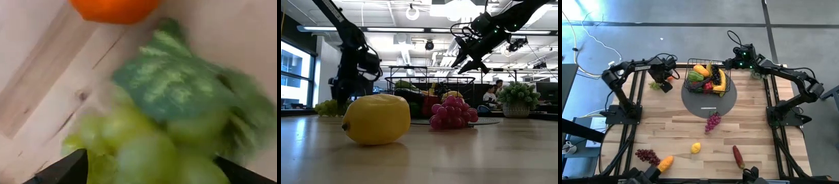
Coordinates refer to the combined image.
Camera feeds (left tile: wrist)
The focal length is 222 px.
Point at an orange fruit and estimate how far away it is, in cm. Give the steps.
Location: (113, 7)
Endpoints: (77, 10), (152, 10)
Apparent size = 152 - 77 = 75 px
Physical size ~ 3.0 cm
Distance = focal length * physical size / apparent size = 222 * 3.0 / 75 = 8.9 cm
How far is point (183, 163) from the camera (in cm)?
8.0
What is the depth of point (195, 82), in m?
0.078
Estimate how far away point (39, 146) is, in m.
0.156
